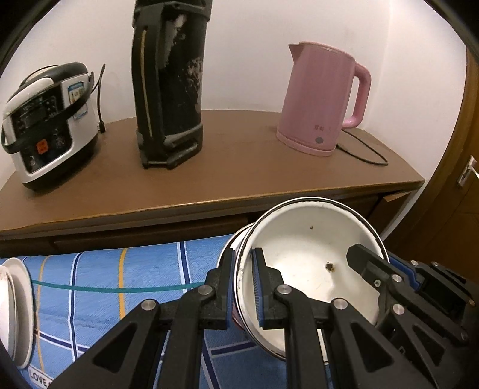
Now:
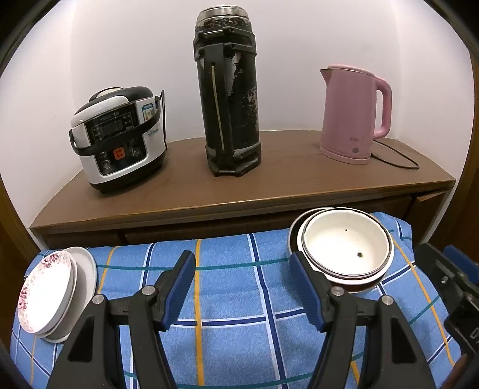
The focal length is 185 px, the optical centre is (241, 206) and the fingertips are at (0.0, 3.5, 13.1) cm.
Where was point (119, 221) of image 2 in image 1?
[46, 228]
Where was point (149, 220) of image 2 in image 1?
[74, 227]
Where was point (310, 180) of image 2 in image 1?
[259, 176]
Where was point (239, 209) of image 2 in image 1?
[166, 215]
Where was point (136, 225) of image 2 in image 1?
[64, 233]
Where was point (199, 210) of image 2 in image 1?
[121, 216]
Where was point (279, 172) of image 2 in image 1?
[222, 162]
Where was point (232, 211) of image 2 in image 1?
[158, 217]
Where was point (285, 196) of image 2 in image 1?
[221, 199]
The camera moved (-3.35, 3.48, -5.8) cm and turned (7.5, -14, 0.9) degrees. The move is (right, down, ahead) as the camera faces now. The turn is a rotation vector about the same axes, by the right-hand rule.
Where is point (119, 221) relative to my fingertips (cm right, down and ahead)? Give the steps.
Same point in image 1: (46, 228)
Lens distortion: too large to triangulate
Depth by eye: about 26.7 cm
Right of the camera: about -21.0 cm
Down from the camera: about 2.6 cm
From the fingertips = (right, down, depth) - fingertips = (-21.0, 2.6, 26.7) - (0.0, 3.5, 13.1) = (-21.0, -0.9, 13.6) cm
Between the fingers? no
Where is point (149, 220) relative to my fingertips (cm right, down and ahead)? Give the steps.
Same point in image 1: (74, 227)
Lens distortion: too large to triangulate
Depth by eye: about 27.3 cm
Right of the camera: about -14.9 cm
Down from the camera: about 2.4 cm
From the fingertips = (right, down, depth) - fingertips = (-14.9, 2.4, 27.3) - (0.0, 3.5, 13.1) = (-14.9, -1.1, 14.2) cm
Between the fingers? no
